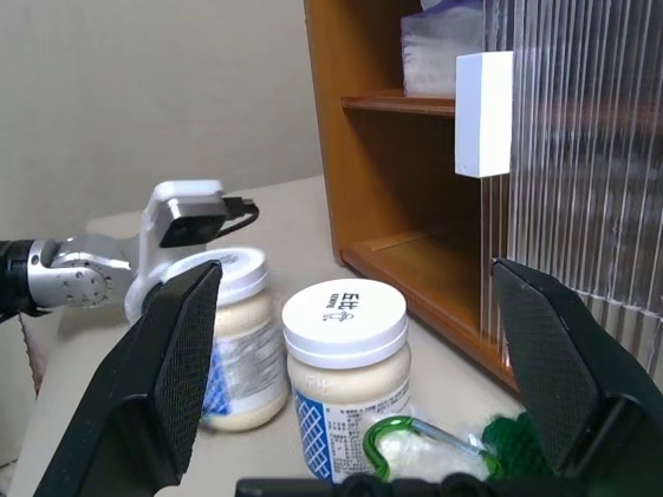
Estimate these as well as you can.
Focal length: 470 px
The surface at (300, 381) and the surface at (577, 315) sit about 0.141 metres from each other.
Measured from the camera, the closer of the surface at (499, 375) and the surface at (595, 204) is the surface at (595, 204).
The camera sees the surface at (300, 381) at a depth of 0.202 metres.
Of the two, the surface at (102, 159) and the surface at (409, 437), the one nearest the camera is the surface at (409, 437).
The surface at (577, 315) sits 0.082 metres from the camera.
